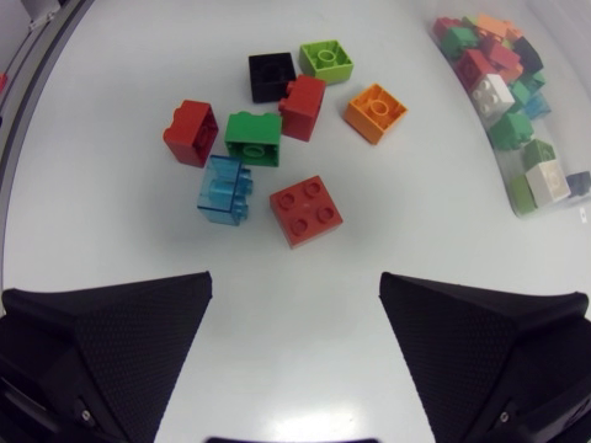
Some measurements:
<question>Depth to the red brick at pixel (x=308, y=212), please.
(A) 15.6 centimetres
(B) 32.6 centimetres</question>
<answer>A</answer>
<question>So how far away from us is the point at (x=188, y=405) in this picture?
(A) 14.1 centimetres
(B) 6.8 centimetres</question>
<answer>A</answer>
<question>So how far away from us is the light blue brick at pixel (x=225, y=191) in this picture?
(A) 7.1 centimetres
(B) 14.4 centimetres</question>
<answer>B</answer>
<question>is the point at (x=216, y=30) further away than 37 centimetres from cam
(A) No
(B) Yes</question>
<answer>A</answer>
